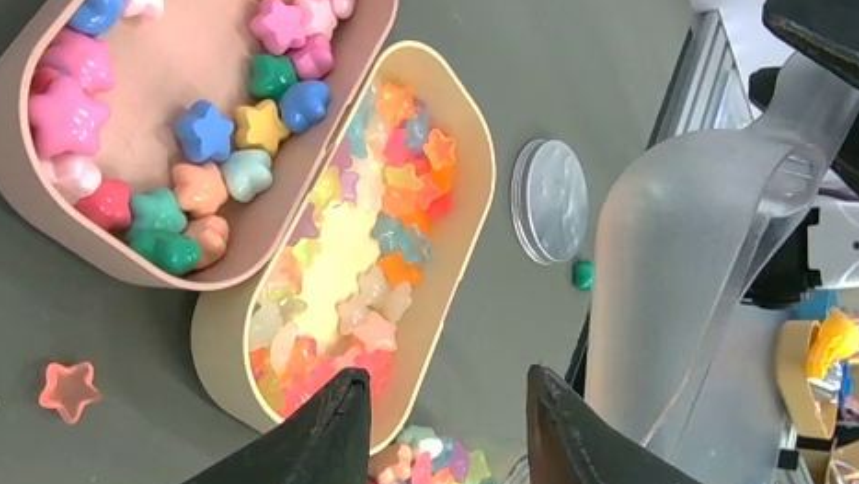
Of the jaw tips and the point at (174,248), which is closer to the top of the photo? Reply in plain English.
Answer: The point at (174,248) is nearer the top of the photo than the jaw tips.
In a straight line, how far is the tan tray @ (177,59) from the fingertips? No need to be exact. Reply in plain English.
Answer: Distance from the claw tips to the tan tray @ (177,59) is estimated at 20 centimetres.
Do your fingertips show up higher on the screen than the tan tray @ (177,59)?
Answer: No.
